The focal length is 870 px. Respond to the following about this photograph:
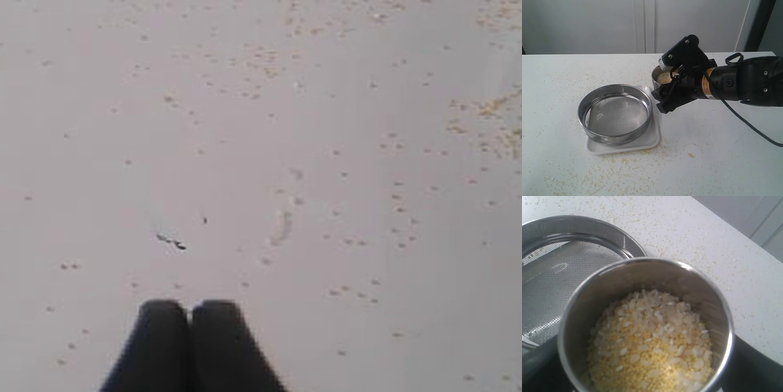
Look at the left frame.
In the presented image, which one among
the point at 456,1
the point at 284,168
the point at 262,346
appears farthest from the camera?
the point at 456,1

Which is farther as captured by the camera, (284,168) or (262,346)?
(284,168)

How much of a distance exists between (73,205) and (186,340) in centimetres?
26.4

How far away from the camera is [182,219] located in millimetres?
349

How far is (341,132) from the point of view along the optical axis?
383 mm

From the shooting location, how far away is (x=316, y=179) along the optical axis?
363 millimetres

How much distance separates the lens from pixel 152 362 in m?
0.097

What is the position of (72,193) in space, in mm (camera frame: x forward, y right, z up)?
(364, -79, 1)

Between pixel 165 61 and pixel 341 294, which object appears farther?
pixel 165 61

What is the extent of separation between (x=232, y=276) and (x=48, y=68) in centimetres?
17.1

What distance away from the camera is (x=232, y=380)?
95 millimetres

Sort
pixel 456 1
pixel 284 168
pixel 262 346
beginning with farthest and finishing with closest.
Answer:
pixel 456 1 > pixel 284 168 > pixel 262 346

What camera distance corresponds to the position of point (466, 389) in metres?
0.289

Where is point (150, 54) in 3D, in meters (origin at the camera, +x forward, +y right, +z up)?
(0.435, -0.055, 0.071)

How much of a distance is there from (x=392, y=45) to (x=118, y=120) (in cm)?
13.8

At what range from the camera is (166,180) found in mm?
366

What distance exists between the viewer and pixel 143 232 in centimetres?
34.5

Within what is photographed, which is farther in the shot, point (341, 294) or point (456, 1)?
point (456, 1)

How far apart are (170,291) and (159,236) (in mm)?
29

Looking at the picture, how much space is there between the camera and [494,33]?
431mm

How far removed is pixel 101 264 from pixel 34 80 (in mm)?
132

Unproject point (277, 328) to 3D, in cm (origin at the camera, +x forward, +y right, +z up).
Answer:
(30.9, 0.5, -4.5)

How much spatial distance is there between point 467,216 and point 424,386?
80 millimetres
